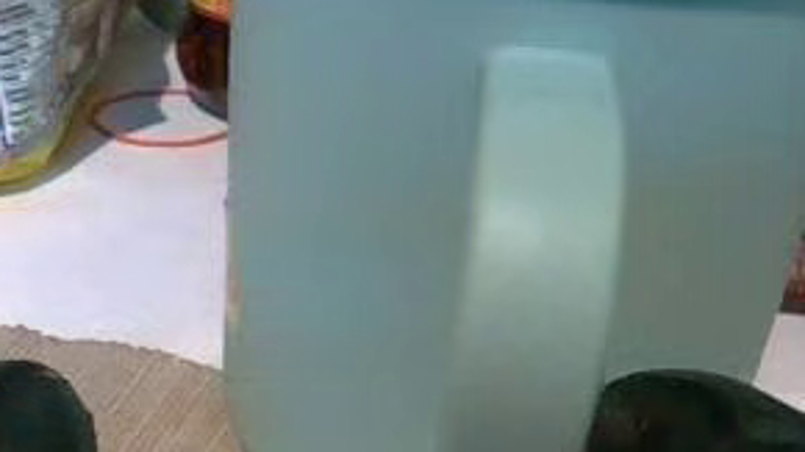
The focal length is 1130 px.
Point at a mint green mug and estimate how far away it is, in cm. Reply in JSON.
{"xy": [556, 181], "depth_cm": 9.6}
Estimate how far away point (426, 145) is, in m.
0.112
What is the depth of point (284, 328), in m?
0.136
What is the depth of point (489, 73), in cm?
10.5
